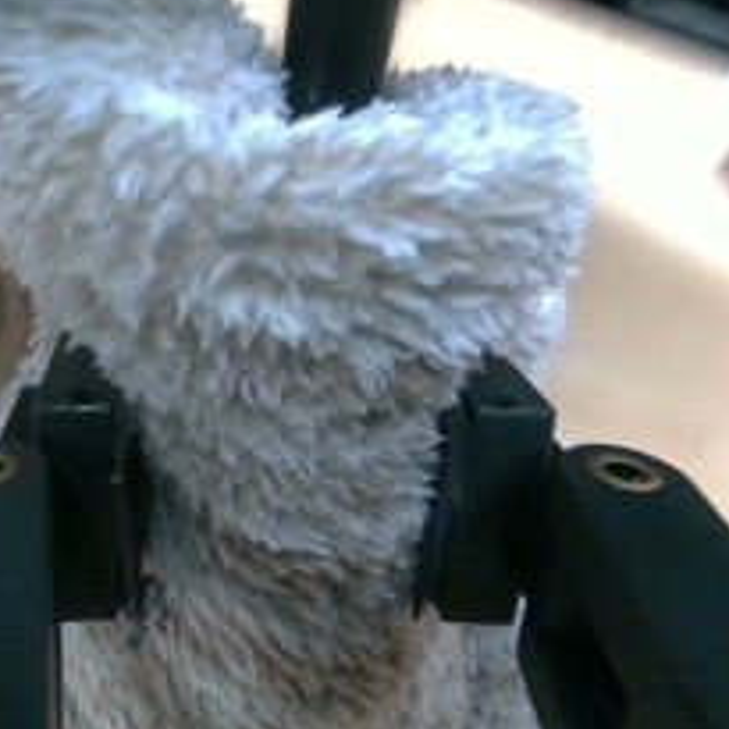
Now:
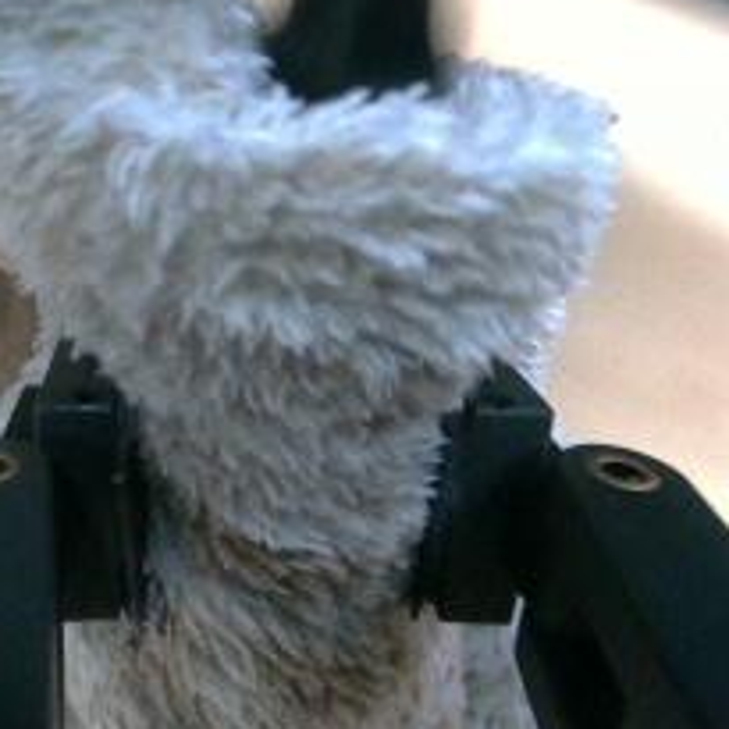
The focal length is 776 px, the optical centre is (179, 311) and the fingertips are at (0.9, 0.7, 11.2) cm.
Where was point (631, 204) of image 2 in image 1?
[612, 239]
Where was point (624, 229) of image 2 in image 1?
[606, 266]
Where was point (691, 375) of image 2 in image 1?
[677, 406]
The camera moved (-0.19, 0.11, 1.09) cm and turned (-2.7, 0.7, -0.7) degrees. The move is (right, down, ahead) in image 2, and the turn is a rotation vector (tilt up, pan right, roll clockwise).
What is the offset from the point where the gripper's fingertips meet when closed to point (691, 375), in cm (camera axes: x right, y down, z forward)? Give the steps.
Match in image 1: (677, 406)
Lens distortion: small
Without the rotation = (677, 406) rotated by (2.7, -0.7, 0.7) degrees = (660, 374)
Disparity in x = 660 - 691 = -31 px
Pixels from centre = 660 - 179 = 481 px
Depth = (focal length · move right - pixels from centre · move ahead) / disparity = (776 · (-0.19) - 481 · 1.09) / (-31) = (-147.44 - 524.29) / (-31) = -671.73 / (-31) = 21.7 cm
Right of the camera ≈ 14.5 cm
Down from the camera ≈ 1.8 cm
From the fingertips = (right, down, depth) - fingertips = (14.5, 1.8, 21.7) - (0.9, 0.7, 11.2) = (13.6, 1.1, 10.5) cm
Between the fingers? no
